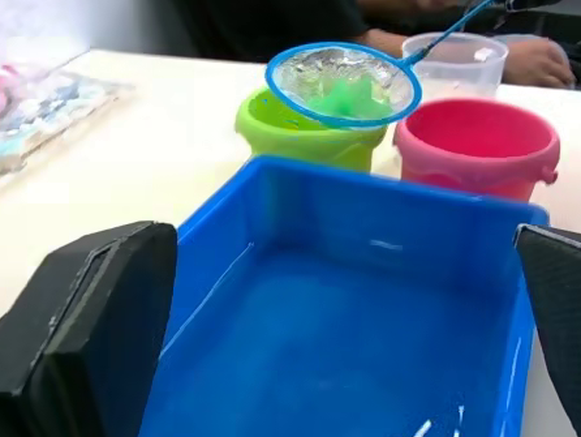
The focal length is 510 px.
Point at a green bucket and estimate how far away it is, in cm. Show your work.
Pixel: (274, 129)
Edge pixels: (237, 114), (371, 158)
Size in pixels = sqrt((371 - 237)^2 + (158 - 114)^2) = 141 px
Actual size ≈ 9.8 cm
Depth = focal length * actual size / size in pixels = 510 * 9.8 / 141 = 35.4 cm
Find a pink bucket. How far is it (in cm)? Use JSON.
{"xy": [485, 135], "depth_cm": 38.9}
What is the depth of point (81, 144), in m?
0.57
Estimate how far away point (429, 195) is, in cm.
31.0
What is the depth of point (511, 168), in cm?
32.0
